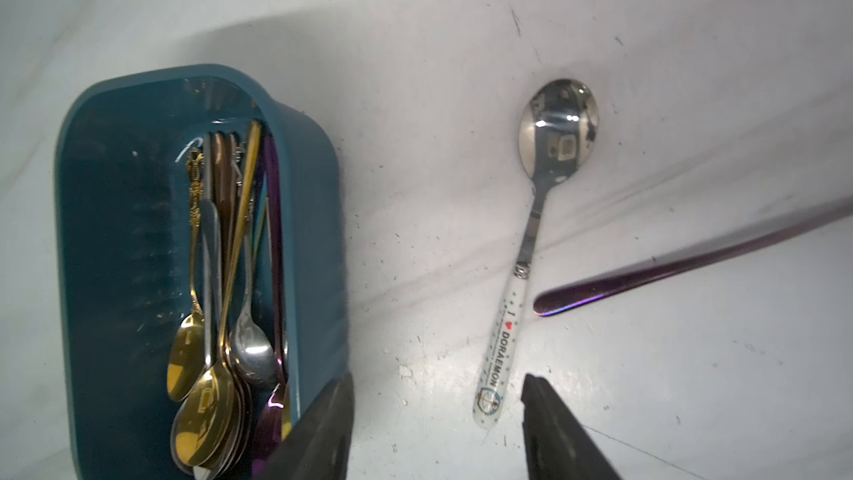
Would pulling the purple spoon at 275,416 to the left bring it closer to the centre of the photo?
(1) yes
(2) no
2
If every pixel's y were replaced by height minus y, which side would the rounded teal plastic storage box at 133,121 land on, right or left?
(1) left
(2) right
1
